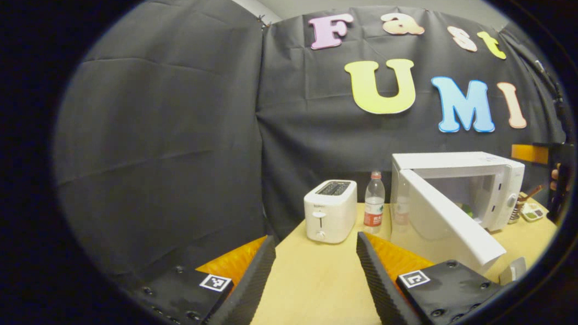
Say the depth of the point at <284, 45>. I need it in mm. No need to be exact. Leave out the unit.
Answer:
867
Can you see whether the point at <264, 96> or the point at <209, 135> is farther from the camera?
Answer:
point at <264, 96>
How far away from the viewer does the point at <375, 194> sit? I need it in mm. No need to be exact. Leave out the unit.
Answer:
515
